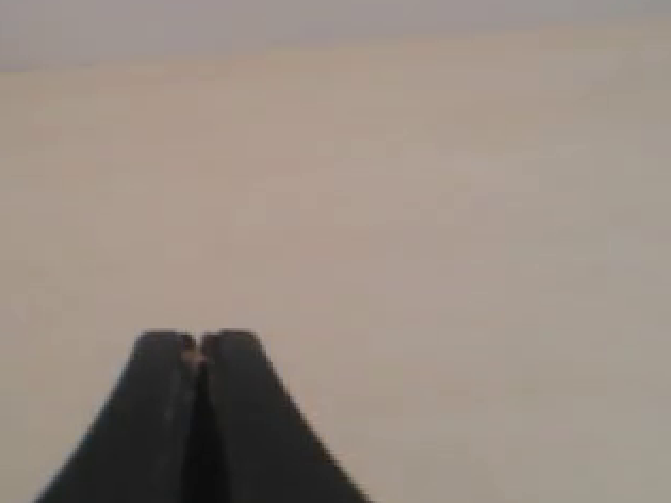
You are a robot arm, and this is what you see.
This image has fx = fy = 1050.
Operator: What distance is the surface at (x=567, y=316) from the camera at? [millimetres]
Robot: About 475 millimeters
Operator: How far is the surface at (x=597, y=11) from where the picture was taken? [millimetres]
Robot: About 730 millimeters
Operator: Let me know the depth of the surface at (x=205, y=82). [millimetres]
Robot: About 657 millimeters
